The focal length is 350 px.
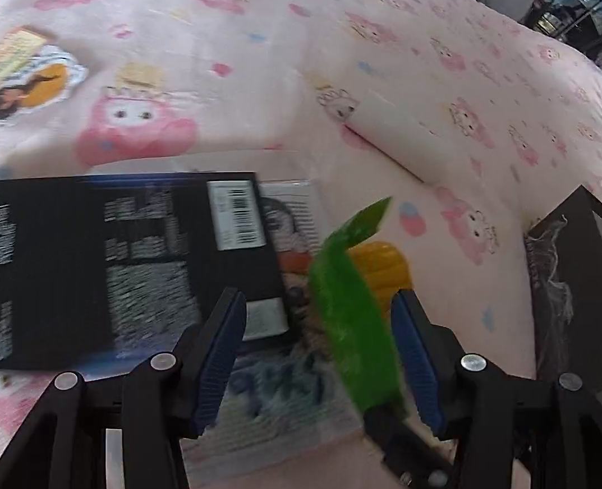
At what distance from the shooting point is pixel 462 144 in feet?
1.227

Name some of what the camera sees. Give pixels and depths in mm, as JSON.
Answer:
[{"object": "green snack wrapper", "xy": [352, 308], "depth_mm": 149}, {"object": "black barcoded box", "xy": [93, 268], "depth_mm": 142}]

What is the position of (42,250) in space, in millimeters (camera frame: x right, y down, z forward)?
(-125, 7, 132)

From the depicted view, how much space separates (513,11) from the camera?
4.218ft

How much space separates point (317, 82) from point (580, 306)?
13.52 inches

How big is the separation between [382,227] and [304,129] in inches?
3.99

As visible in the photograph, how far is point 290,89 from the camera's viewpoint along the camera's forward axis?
284 millimetres

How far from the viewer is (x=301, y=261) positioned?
21.2 centimetres

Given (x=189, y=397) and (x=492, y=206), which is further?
(x=492, y=206)

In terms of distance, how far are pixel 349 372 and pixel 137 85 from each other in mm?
237

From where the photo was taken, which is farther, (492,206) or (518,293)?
(492,206)

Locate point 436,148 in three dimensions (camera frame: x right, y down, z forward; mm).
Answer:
(125, -86, 290)

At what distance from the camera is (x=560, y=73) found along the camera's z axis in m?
0.752

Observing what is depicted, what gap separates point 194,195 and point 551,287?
0.354 metres

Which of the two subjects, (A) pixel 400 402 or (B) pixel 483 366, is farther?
(A) pixel 400 402

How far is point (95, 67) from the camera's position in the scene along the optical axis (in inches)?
8.01

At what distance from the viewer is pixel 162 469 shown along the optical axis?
4.9 centimetres

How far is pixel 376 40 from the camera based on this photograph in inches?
16.04
